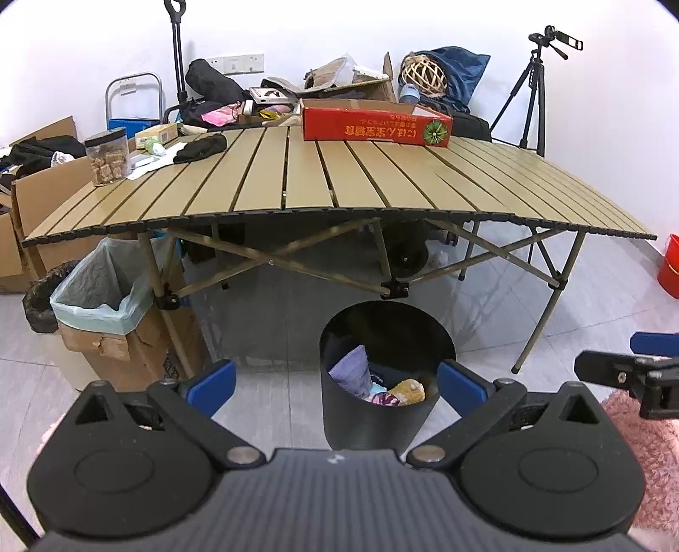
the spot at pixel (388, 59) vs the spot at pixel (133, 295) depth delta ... 44.0 centimeters
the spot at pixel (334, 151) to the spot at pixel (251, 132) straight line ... 29.7 centimeters
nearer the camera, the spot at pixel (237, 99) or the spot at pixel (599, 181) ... the spot at pixel (237, 99)
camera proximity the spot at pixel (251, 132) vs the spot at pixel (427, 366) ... the spot at pixel (427, 366)
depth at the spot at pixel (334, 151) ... 55.7 centimeters
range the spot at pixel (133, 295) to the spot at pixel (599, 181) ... 275.6 centimeters
